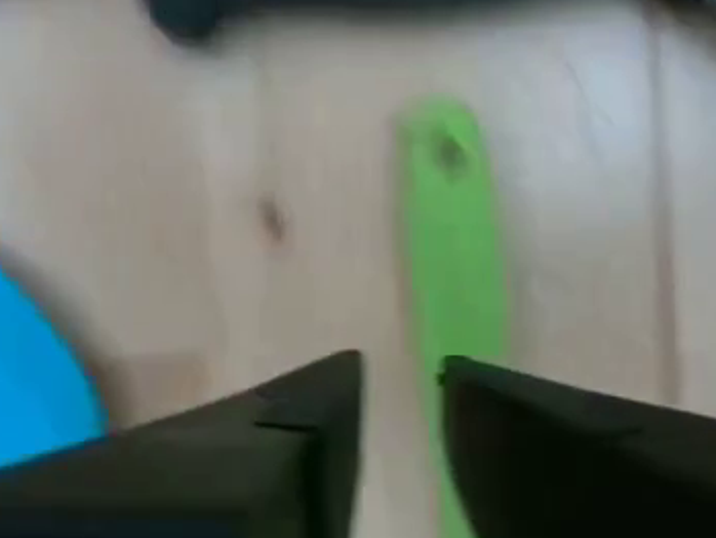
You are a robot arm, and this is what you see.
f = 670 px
(1) Compute the depth of the spot at (704, 40) in camera coordinates.
Solution: 124 millimetres.
(2) Camera-to-spot at (333, 181) range?
Solution: 129 millimetres.
(3) Work out how far the spot at (450, 50) is from the camera's viewpoint.
Solution: 126 millimetres.
(4) Between the spot at (140, 243) and the green utensil near (454, 286), what's the distance?
Solution: 63 millimetres.
(5) What's the distance from my viewpoint to the spot at (64, 220)?
Solution: 132 millimetres.
(6) How far off is the green utensil near (454, 286) from whoever took this picture?
Solution: 129 millimetres.
(7) Not the pixel distance, the real one: how far is the spot at (64, 220) from the spot at (333, 181)?
Solution: 55 millimetres.
(8) Give me the depth of the spot at (195, 113).
Solution: 129 millimetres.
